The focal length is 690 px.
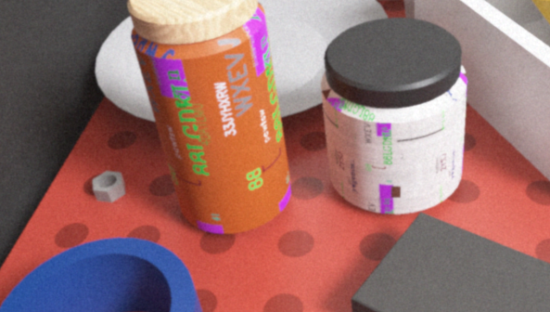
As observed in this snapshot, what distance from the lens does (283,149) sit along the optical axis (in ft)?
1.361

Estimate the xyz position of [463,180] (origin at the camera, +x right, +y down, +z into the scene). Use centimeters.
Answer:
(11.8, 1.5, 43.7)

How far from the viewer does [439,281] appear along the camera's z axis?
34.8 centimetres

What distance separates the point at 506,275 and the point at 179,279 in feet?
0.531

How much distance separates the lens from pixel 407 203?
1.340ft

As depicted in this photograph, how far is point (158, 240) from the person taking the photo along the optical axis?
0.430 metres

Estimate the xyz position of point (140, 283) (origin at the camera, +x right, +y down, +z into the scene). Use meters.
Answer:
(-0.072, 0.068, 0.371)

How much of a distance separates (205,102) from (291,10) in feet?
0.952

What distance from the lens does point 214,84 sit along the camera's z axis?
0.352 metres

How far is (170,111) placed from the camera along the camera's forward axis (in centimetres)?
36.8

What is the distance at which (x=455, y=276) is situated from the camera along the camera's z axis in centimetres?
34.9

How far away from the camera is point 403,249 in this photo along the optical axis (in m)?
0.367

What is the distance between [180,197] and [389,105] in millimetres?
139
